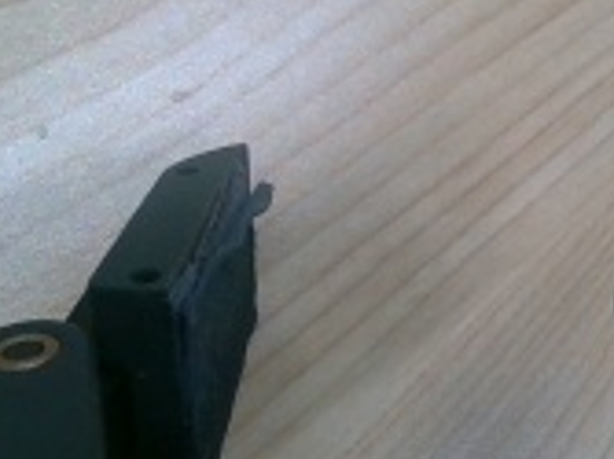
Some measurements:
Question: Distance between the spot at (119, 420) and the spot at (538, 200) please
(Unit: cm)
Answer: Around 8.4 centimeters

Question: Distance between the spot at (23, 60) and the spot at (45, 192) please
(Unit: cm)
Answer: Around 1.9 centimeters

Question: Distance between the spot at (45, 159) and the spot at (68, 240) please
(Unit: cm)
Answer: Around 1.1 centimeters

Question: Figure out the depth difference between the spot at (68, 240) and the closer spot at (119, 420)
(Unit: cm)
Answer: Around 2.9 centimeters

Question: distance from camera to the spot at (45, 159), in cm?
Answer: Around 10.6 centimeters

